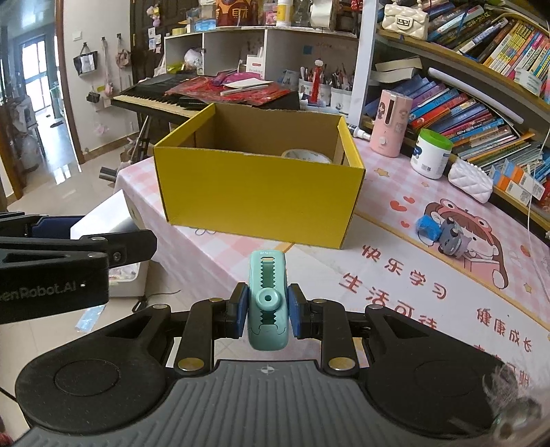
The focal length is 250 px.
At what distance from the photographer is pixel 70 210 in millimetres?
1532

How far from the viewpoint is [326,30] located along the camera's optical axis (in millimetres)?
602

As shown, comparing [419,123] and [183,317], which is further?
[419,123]

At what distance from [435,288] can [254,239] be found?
0.840 feet

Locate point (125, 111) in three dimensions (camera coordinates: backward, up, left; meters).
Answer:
(-2.170, 1.207, 1.440)

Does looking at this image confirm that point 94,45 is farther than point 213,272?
Yes

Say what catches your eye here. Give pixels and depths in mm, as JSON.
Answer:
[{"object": "box", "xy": [254, 196], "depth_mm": 292}, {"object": "keyboard", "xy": [165, 93], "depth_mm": 897}, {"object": "white tub", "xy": [431, 153], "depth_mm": 486}, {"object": "mint-green toothed clip", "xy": [267, 299], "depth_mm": 133}, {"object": "pink dispenser", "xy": [392, 122], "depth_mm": 530}, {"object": "white quilted pouch", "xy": [471, 179], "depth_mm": 455}]

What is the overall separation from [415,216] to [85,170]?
8.493ft

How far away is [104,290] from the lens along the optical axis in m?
0.081

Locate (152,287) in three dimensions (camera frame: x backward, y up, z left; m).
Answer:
(-1.098, -0.279, 0.525)

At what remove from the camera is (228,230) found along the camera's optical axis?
33.4cm

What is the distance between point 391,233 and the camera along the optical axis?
1.180 ft

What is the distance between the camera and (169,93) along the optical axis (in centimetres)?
87.7

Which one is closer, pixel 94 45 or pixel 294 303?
pixel 294 303

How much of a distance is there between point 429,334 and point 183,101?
0.864 meters

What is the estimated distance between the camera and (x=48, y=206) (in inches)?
61.79

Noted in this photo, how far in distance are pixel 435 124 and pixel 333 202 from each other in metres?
0.578

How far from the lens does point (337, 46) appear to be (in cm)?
83.0
